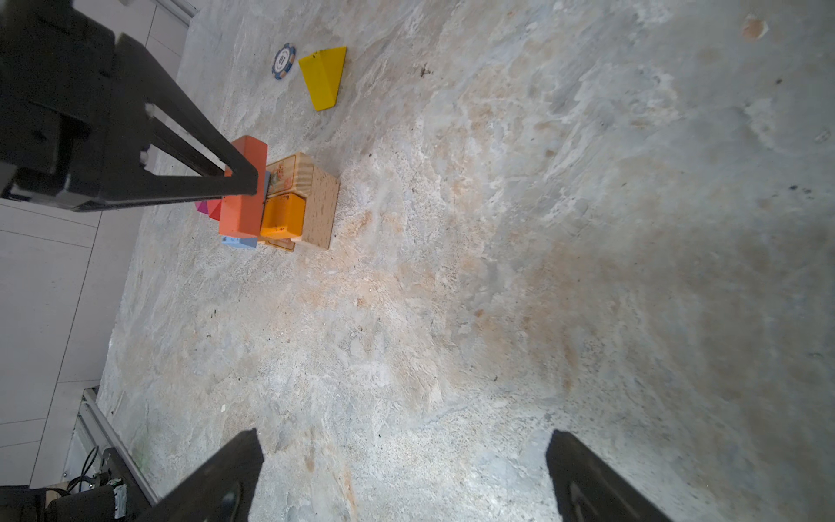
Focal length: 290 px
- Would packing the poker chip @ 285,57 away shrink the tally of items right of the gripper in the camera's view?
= no
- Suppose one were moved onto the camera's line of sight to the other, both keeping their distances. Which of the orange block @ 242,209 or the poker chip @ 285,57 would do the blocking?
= the orange block
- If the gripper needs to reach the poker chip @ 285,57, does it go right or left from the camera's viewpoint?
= left
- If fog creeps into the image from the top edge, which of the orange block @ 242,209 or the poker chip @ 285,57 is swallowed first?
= the poker chip
